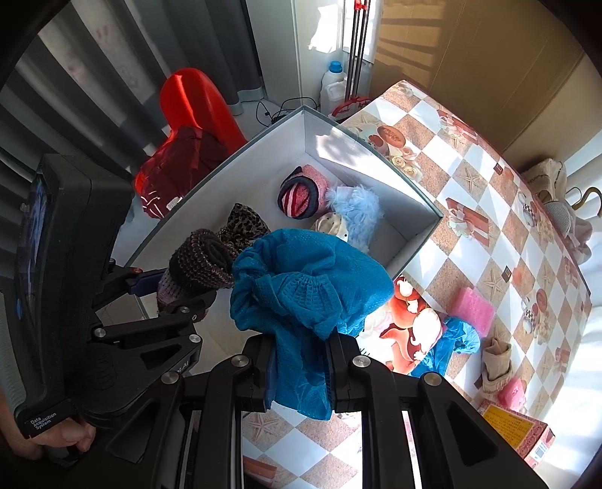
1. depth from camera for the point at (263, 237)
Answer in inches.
roughly 5 in
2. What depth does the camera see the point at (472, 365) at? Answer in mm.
roughly 251 mm
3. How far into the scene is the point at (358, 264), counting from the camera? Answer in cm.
roughly 11 cm
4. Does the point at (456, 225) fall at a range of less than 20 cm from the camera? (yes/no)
no
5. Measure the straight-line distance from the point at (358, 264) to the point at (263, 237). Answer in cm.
roughly 5 cm
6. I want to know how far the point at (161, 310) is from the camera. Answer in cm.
roughly 15 cm
